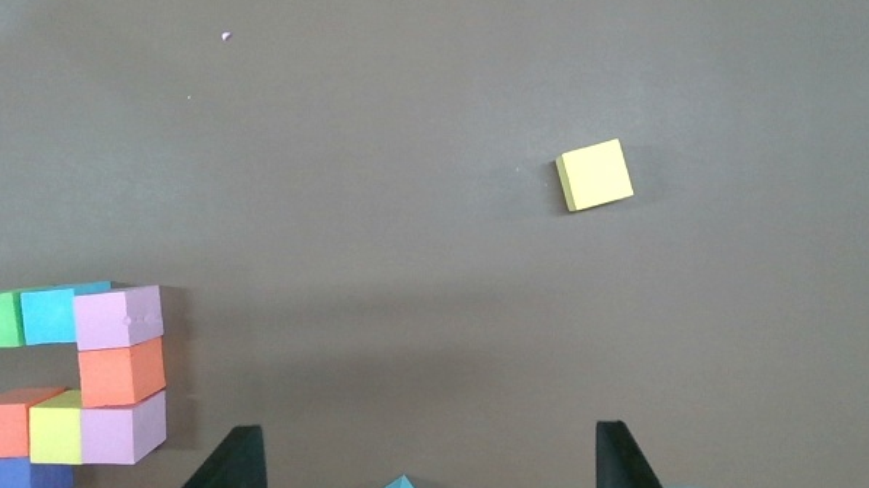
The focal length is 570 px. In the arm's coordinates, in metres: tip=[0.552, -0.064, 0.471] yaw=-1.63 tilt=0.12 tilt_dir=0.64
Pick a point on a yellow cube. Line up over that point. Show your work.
Yellow cube: at (593, 172)
Where the gripper would land: (489, 269)
Offset right in the image ~ 0.106 m
Offset up in the image ~ 0.101 m
Image right, in the arm's axes = (cos(yaw), sin(yaw)) = (cos(-1.63), sin(-1.63)) = (-0.059, -0.998)
Image up, in the arm's axes = (-sin(yaw), cos(yaw)) = (0.998, -0.059)
Move = offset right * image right + offset up * image up = 0.106 * (-0.059, -0.998) + 0.101 * (0.998, -0.059) = (0.095, -0.112) m
Target = tip + move = (0.552, -0.064) + (0.095, -0.112) = (0.647, -0.176) m
Distance to move = sqrt(0.095**2 + (-0.112)**2) = 0.147 m
Lined up before the move (within 0.02 m)? 0.147 >= 0.02, so no
